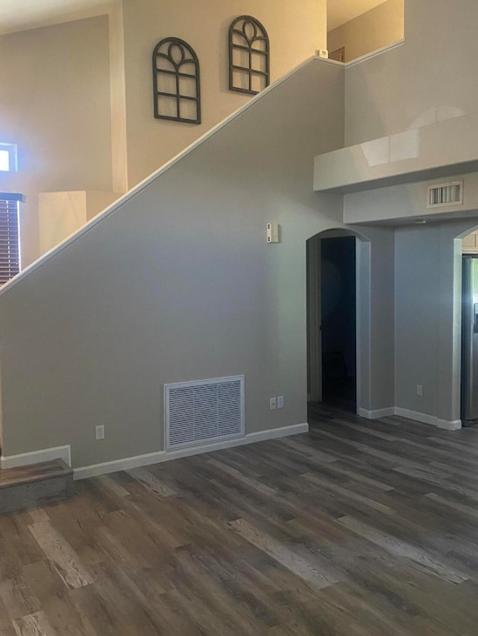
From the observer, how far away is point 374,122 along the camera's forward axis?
215 inches

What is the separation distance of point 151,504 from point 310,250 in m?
4.02

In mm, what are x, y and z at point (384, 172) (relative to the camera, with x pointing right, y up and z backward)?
(1266, 1267, -4891)

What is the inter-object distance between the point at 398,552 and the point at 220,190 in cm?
330

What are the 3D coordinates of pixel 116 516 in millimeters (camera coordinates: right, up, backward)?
(-839, -1356, -3829)

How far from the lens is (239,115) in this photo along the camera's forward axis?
5179 mm

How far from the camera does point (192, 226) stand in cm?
499

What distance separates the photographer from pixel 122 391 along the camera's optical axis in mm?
4683

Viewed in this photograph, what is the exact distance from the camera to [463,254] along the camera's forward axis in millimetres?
5905

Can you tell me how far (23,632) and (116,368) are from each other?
7.50 ft

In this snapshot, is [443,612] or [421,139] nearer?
[443,612]

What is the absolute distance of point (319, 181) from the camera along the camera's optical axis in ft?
18.3

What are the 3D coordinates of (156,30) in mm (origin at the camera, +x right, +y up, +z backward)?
(-902, 3140, -6063)

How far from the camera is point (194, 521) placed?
376 cm

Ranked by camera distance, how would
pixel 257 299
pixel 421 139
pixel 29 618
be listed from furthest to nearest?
pixel 257 299, pixel 421 139, pixel 29 618

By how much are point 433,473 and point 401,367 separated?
1.95 metres

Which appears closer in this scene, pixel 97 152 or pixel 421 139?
pixel 421 139

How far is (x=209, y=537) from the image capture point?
3.53m

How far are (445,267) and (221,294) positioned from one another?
2.42 meters

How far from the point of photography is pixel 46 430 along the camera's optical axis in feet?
14.3

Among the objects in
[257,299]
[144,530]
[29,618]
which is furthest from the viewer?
[257,299]

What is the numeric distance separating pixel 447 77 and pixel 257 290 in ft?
8.07

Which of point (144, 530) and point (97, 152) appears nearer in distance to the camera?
point (144, 530)
